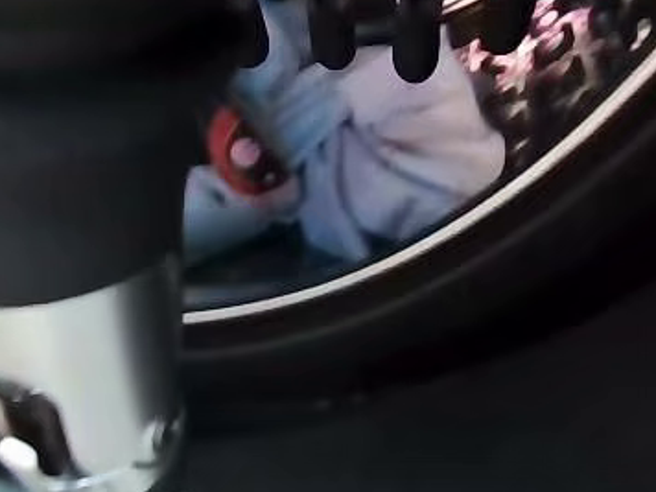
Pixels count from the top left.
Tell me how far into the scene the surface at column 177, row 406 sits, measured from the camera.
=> 9.2 cm
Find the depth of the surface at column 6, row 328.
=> 7.0 cm
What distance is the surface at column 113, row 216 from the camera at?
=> 6.4 cm
